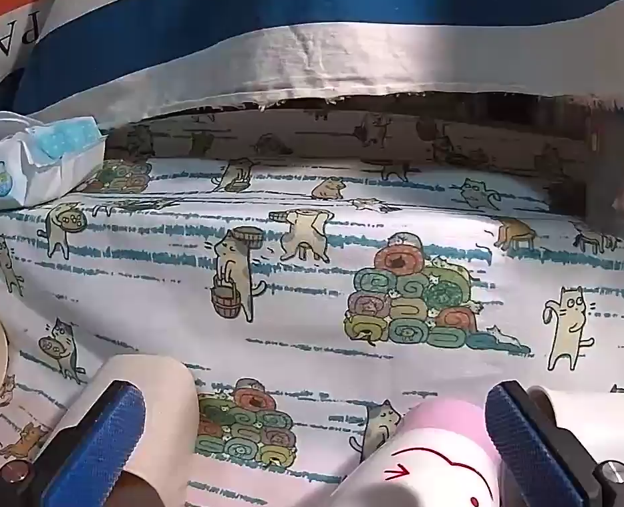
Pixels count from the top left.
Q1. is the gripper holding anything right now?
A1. nothing between its fingers

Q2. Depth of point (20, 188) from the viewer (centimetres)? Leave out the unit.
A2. 24.0

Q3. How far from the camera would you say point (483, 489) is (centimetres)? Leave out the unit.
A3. 13.3

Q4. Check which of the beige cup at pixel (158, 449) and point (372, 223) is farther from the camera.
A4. point (372, 223)

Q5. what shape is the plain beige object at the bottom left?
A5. it's roughly cylindrical, like a cup on its side.

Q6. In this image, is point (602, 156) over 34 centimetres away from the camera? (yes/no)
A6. No.

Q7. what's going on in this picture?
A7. a two-fingered gripper with blue pads is over a white cloth printed with cartoon cats, with some pale rounded objects near the bottom and a striped fabric along the top.

